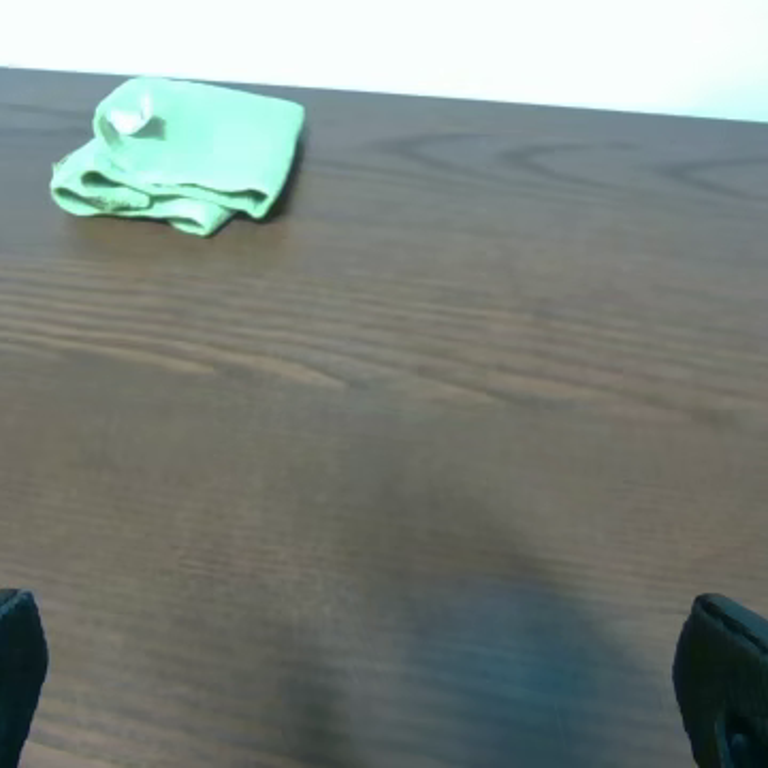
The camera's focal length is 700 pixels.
Identify whether the lime-green cloth at <186, 156> is left or right of the gripper in the image.

left

Estimate the distance between the camera and the lime-green cloth at <186, 156>. (Unit: m) Number only.

0.426

